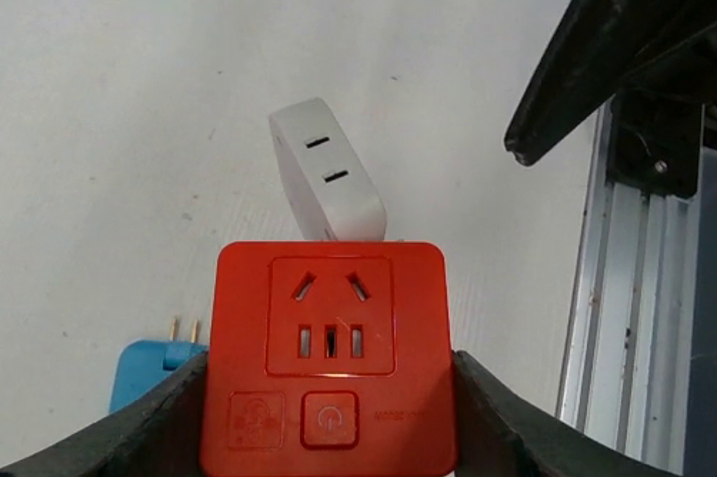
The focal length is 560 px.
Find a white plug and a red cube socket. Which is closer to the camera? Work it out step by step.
White plug: at (332, 194), depth ≈ 15.5 cm
Red cube socket: at (332, 383), depth ≈ 13.2 cm
Depths: 13.2 < 15.5
Closer: red cube socket
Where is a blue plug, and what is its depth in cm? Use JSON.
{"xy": [147, 362], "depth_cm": 31.7}
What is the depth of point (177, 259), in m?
0.353
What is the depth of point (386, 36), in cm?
43.1
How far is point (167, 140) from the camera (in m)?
0.376
